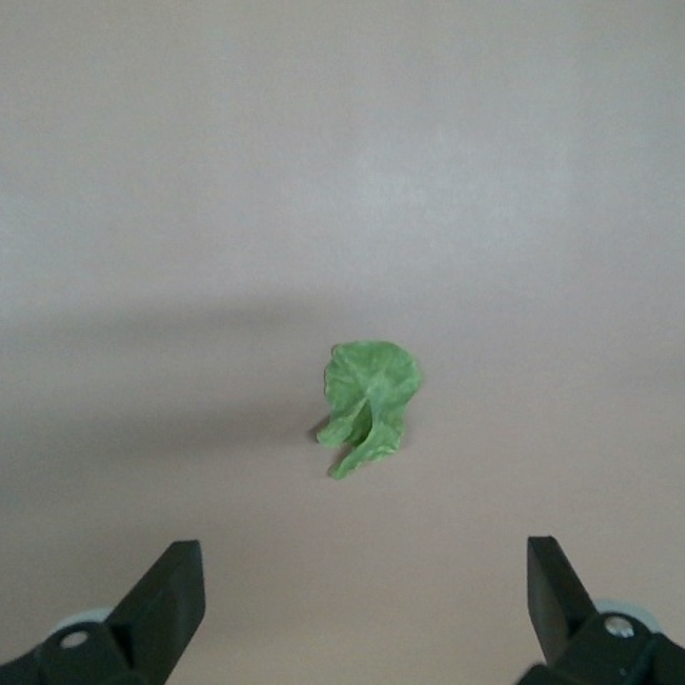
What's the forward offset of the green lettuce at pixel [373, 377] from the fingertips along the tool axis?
0.342 m.

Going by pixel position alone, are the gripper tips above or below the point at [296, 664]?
Above.

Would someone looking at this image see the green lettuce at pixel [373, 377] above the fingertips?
Yes.

